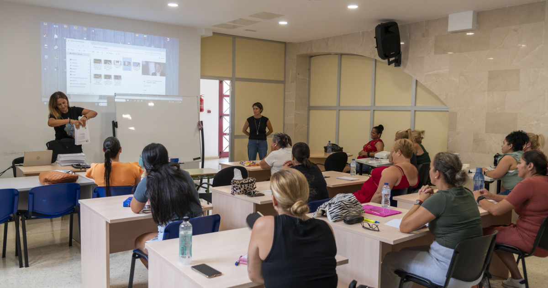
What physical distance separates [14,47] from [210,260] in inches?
238

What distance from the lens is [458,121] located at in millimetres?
6805

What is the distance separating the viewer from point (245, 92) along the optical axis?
369 inches

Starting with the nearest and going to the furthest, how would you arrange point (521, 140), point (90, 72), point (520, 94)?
1. point (521, 140)
2. point (520, 94)
3. point (90, 72)

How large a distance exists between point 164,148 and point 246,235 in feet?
2.91

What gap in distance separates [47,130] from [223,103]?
20.0 feet

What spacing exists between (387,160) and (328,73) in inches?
135

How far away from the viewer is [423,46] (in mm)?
7234

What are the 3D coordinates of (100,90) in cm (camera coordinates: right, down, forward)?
(-311, -96, 729)

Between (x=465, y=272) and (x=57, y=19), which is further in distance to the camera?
(x=57, y=19)

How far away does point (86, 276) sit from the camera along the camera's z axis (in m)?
3.46

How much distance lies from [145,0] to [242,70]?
339 cm

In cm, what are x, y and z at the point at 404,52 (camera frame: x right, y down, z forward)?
(243, -169, 755)

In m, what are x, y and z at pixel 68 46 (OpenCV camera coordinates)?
(-3.51, -1.66, 6.93)

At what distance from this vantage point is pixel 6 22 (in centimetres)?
635

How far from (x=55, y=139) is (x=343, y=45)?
19.1ft

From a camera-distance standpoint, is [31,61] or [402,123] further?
[402,123]

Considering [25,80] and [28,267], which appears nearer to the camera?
[28,267]

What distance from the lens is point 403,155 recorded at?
3898 millimetres

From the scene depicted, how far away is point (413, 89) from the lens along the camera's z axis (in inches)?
308

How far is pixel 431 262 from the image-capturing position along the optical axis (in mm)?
2670

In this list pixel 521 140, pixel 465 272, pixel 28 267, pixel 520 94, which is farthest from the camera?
pixel 520 94

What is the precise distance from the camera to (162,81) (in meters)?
8.00
